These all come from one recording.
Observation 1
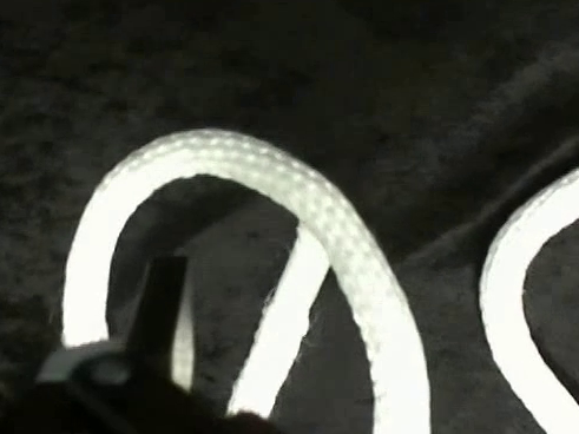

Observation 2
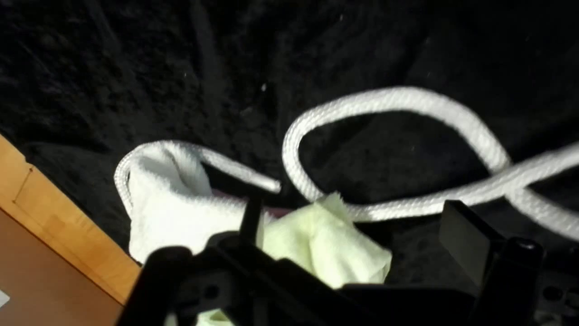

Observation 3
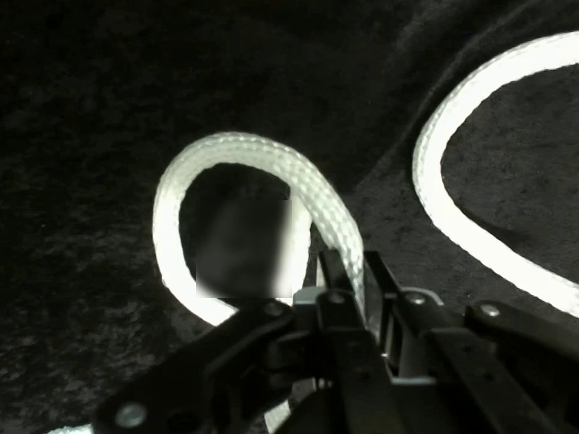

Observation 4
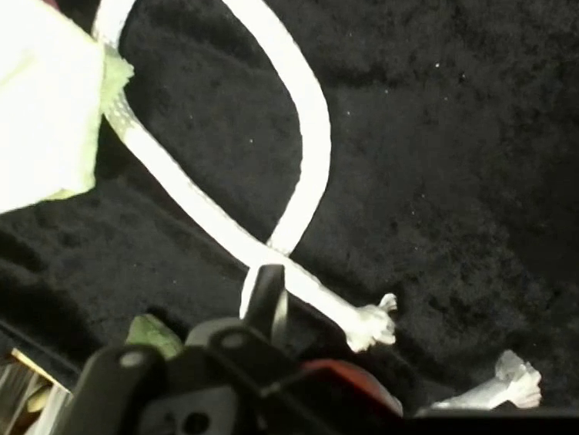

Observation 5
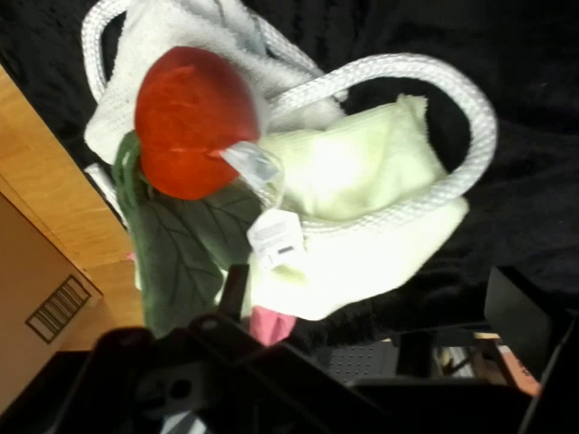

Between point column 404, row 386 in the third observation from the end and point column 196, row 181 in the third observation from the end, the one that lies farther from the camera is point column 196, row 181 in the third observation from the end.
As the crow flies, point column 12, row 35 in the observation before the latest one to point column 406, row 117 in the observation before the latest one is 0.181 m.
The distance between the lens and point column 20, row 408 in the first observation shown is 0.115 m.
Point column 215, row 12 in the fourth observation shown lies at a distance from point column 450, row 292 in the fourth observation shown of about 0.181 m.
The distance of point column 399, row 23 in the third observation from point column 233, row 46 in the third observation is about 0.077 m.
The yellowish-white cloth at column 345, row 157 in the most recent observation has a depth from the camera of 0.283 m.
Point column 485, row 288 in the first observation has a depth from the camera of 0.291 m.
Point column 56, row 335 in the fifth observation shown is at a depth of 0.499 m.
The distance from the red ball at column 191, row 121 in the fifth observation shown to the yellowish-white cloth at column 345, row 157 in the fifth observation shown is 0.109 m.
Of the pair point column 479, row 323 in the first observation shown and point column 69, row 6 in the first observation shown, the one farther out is point column 479, row 323 in the first observation shown.
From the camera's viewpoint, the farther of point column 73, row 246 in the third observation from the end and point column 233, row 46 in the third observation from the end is point column 73, row 246 in the third observation from the end.
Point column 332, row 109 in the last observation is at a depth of 0.291 m.
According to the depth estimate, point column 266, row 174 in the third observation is 0.229 m from the camera.
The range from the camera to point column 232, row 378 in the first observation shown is 0.309 m.
